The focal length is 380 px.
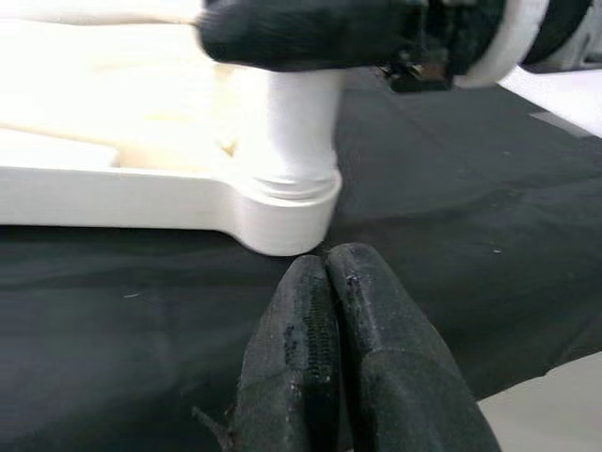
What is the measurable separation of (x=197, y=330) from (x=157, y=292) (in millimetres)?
30

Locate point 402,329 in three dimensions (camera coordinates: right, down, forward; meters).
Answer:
(0.016, 0.017, 0.063)

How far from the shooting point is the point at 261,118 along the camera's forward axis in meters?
0.180

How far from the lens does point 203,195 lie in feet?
0.665

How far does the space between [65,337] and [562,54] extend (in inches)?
8.92

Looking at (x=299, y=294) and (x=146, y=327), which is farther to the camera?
(x=146, y=327)

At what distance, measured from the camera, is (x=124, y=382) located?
0.502 feet

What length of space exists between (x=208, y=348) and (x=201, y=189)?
80 mm

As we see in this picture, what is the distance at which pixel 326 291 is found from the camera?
0.252 ft

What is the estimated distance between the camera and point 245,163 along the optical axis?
0.647 feet

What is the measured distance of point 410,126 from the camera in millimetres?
400

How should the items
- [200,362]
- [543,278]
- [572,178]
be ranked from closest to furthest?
1. [200,362]
2. [543,278]
3. [572,178]

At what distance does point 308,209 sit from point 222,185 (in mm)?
46

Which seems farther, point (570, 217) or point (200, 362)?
point (570, 217)

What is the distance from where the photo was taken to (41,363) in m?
0.152

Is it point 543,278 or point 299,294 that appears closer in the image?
point 299,294

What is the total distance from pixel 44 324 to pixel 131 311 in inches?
1.34

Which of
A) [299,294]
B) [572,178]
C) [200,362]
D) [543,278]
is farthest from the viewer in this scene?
[572,178]

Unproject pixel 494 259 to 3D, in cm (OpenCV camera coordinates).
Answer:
(12.4, 2.2, 25.3)

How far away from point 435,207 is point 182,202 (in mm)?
182

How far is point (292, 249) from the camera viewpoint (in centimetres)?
21.5

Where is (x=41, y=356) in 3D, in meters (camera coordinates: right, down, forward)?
(-0.106, 0.052, 0.154)

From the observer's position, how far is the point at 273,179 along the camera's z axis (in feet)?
0.627
